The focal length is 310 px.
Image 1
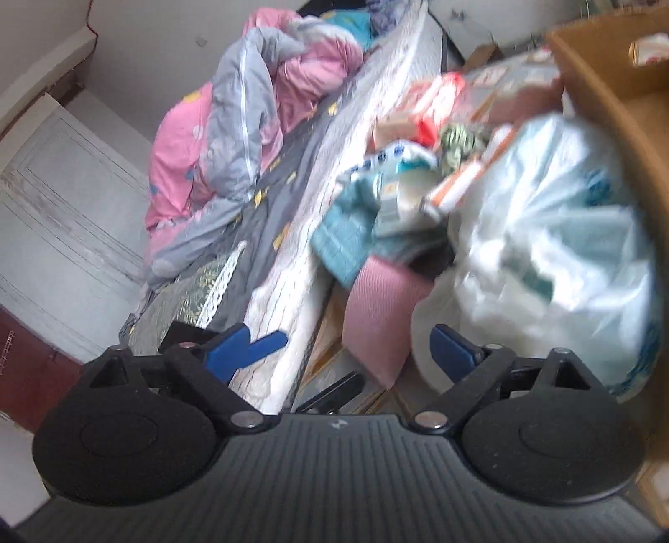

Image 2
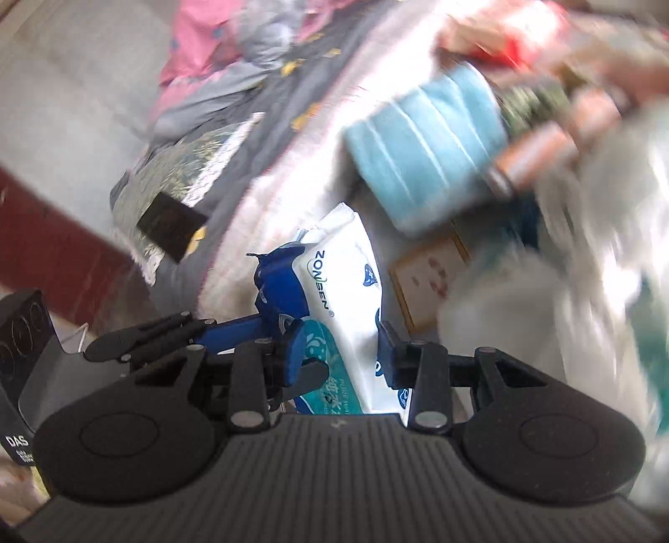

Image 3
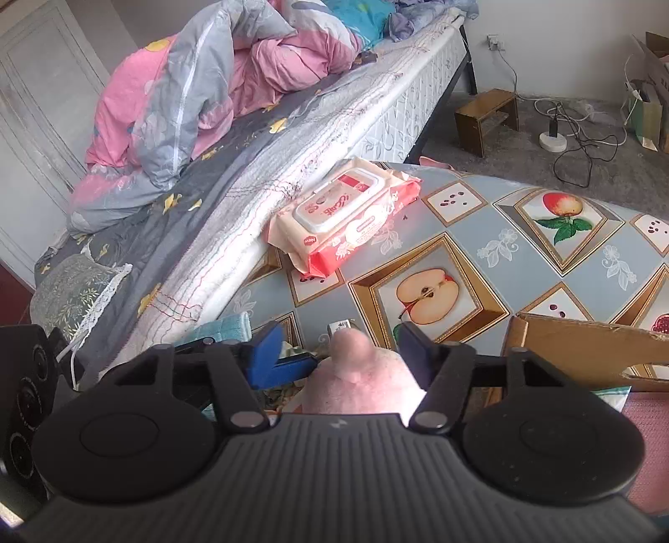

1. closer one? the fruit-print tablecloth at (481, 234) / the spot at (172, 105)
the fruit-print tablecloth at (481, 234)
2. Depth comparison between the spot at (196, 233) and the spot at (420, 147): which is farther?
the spot at (420, 147)
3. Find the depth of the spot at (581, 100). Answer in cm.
112.1 cm
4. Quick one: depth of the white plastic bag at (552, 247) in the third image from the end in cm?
14.9 cm
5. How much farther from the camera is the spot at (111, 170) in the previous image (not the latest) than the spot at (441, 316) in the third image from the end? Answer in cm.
175.9 cm
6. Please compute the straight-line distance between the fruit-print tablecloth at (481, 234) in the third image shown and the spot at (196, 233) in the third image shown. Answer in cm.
47.0 cm
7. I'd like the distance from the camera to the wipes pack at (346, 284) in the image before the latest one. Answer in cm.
14.1 cm
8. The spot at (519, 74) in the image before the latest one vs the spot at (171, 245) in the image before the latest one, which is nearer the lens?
the spot at (519, 74) in the image before the latest one
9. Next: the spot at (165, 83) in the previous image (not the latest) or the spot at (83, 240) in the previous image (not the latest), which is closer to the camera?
the spot at (165, 83) in the previous image (not the latest)
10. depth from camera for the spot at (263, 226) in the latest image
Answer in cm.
45.8 cm
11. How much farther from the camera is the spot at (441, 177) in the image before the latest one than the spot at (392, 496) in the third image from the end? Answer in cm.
19.3 cm
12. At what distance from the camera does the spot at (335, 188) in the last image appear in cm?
42.2 cm
